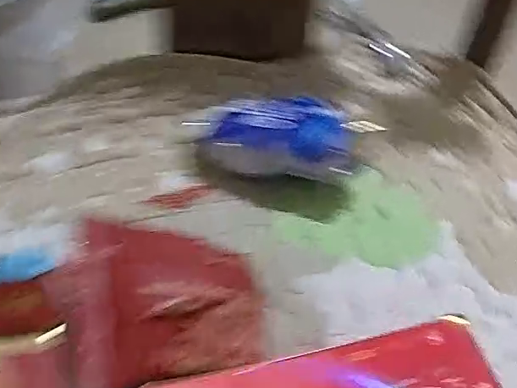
- Which side of the red packet at x=160, y=308, left or right in the camera view, faces away from the blue wrapper?
- Left
- If a sheet were pulled sideways across the picture so it covered the blue wrapper before the red packet at x=160, y=308, which side would it come from, left or right?
- Right
- Scanning the photo from top to bottom, which of the red packet at x=160, y=308 or the blue wrapper would you reach first?
- The blue wrapper
- If the photo is trimmed a little at a time from the top, which of the blue wrapper or the red packet at x=160, y=308 gets cut off first?
- The blue wrapper
